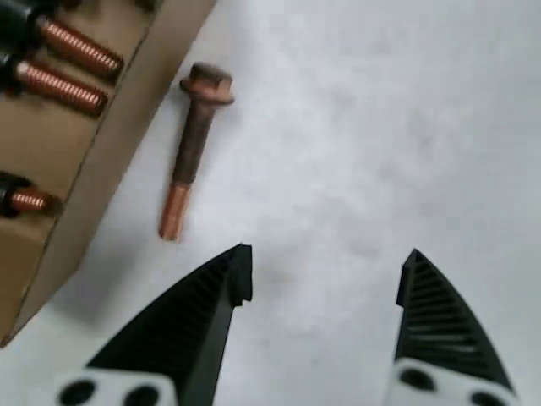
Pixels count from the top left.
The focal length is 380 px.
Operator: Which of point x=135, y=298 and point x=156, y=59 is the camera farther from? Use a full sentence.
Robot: Depth comparison of point x=135, y=298 and point x=156, y=59: the farther is point x=135, y=298.
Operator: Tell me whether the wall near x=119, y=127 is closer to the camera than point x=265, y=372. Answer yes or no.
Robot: yes
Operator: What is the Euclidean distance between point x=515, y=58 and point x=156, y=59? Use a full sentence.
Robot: Taking depth into account, point x=515, y=58 and point x=156, y=59 are 13.2cm apart.
